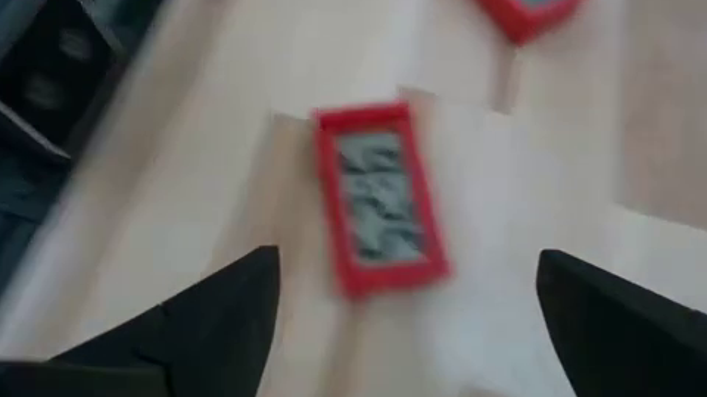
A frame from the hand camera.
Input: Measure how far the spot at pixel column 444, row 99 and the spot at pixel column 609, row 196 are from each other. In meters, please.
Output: 0.071 m
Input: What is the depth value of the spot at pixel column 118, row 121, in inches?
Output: 6.7 in
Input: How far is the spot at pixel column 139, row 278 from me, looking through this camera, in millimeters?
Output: 153 mm
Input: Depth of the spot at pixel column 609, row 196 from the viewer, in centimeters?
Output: 17.5 cm
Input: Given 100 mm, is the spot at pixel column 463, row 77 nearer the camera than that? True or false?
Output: false
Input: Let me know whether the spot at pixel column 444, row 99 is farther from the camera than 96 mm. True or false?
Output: true
